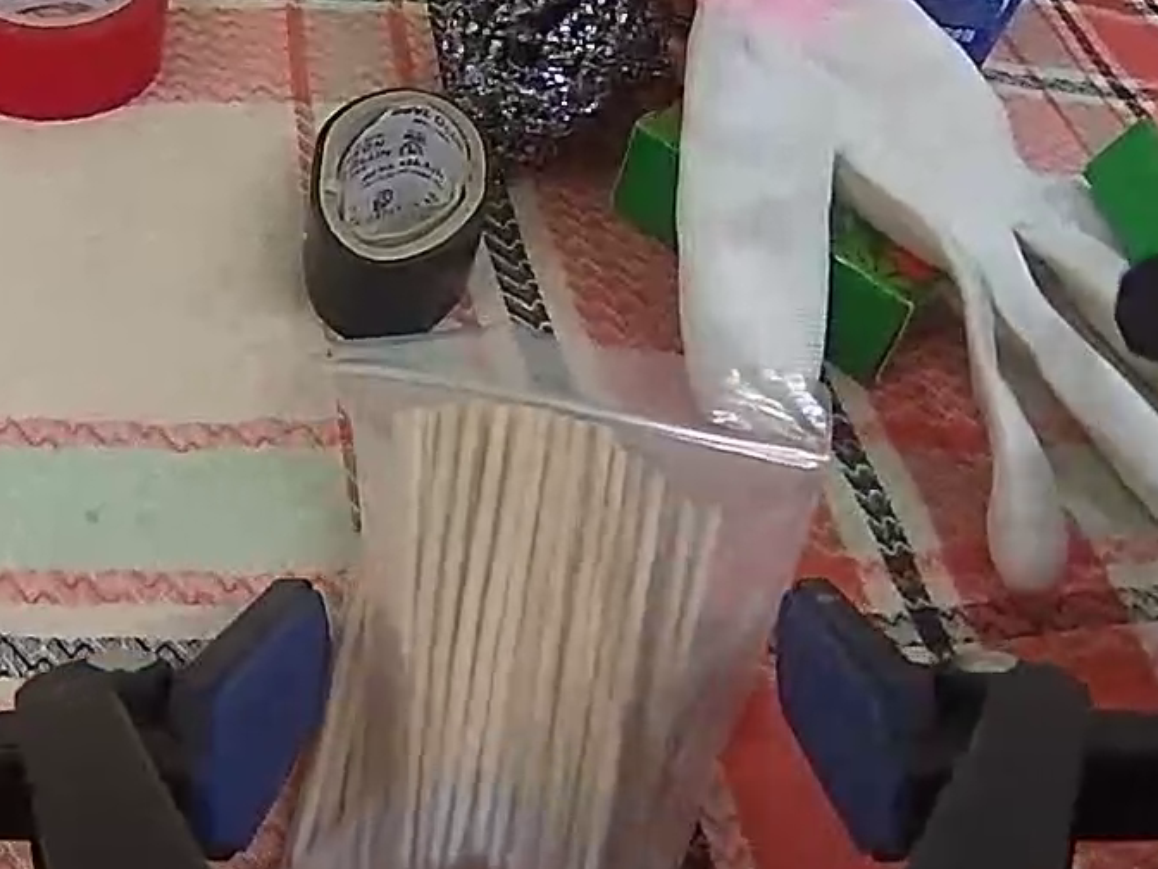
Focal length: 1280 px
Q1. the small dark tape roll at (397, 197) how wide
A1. About 1.1 inches.

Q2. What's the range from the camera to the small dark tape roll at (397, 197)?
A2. About 8.2 inches.

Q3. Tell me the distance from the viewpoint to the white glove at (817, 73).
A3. About 8.8 inches.

